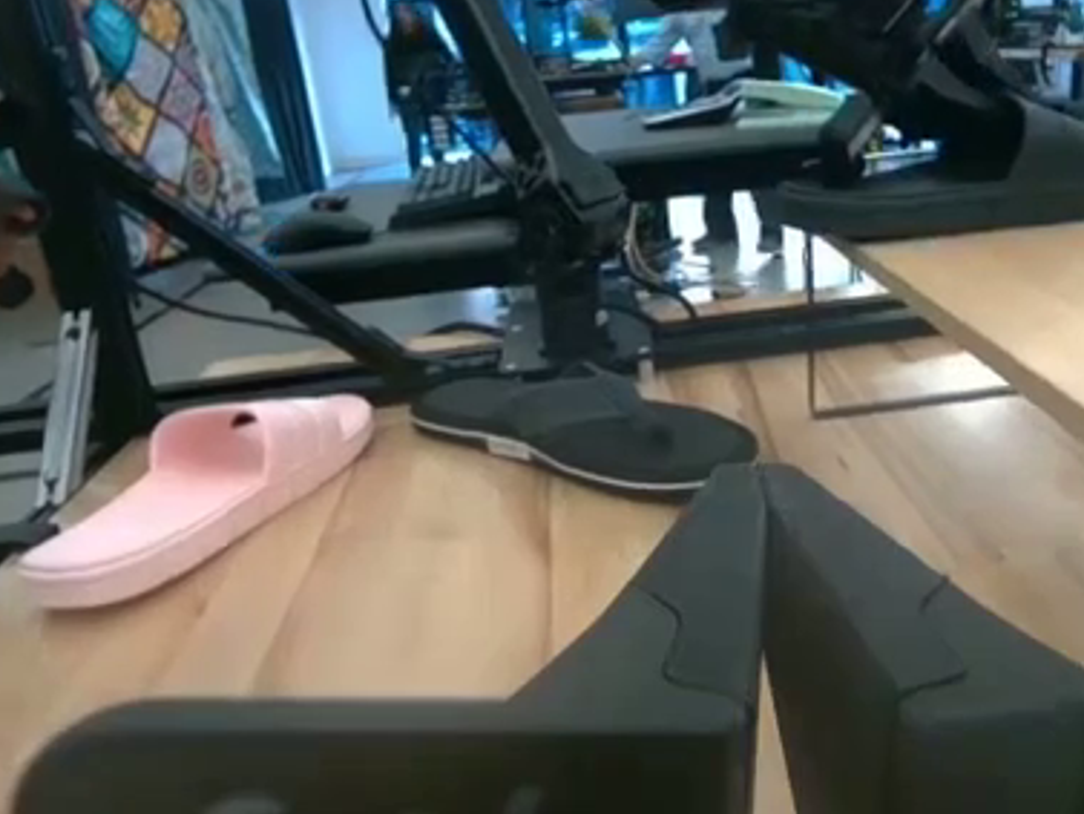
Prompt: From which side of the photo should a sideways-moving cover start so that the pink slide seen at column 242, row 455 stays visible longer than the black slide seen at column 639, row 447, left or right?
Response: right

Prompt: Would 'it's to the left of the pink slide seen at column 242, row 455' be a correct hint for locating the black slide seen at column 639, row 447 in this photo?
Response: no

